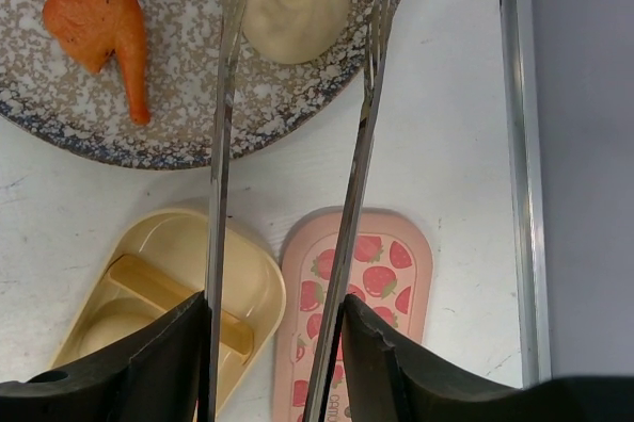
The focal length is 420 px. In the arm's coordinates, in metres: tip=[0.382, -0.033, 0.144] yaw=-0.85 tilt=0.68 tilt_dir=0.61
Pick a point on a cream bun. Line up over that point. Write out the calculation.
Cream bun: at (294, 22)
Spot straight below the gripper: (267, 254)
Error right in the image ≈ 0.014 m
Error up in the image ≈ 0.119 m
Image right, in the arm's axes = (cos(yaw), sin(yaw)) = (cos(-0.85), sin(-0.85)) = (0.660, -0.751)
Image up, in the arm's axes = (-sin(yaw), cos(yaw)) = (0.751, 0.660)
Move = error right × image right + error up × image up = 0.014 × (0.660, -0.751) + 0.119 × (0.751, 0.660) = (0.099, 0.068) m
Goal = tip + move = (0.382, -0.033) + (0.099, 0.068) = (0.481, 0.035) m
Length of the move = √(0.099² + 0.068²) = 0.120 m
Lined up before the move (within 0.02 m)? 0.120 ≥ 0.02, so no
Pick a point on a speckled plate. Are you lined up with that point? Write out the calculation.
Speckled plate: at (15, 97)
Spot straight below the gripper: (267, 254)
Error right in the image ≈ -0.136 m
Error up in the image ≈ 0.083 m
Image right, in the arm's axes = (cos(yaw), sin(yaw)) = (cos(-0.85), sin(-0.85)) = (0.660, -0.751)
Image up, in the arm's axes = (-sin(yaw), cos(yaw)) = (0.751, 0.660)
Move = error right × image right + error up × image up = -0.136 × (0.660, -0.751) + 0.083 × (0.751, 0.660) = (-0.027, 0.157) m
Goal = tip + move = (0.382, -0.033) + (-0.027, 0.157) = (0.355, 0.124) m
Length of the move = √((-0.027)² + 0.157²) = 0.159 m
Lined up (within 0.02 m)? 0.159 ≥ 0.02, so no
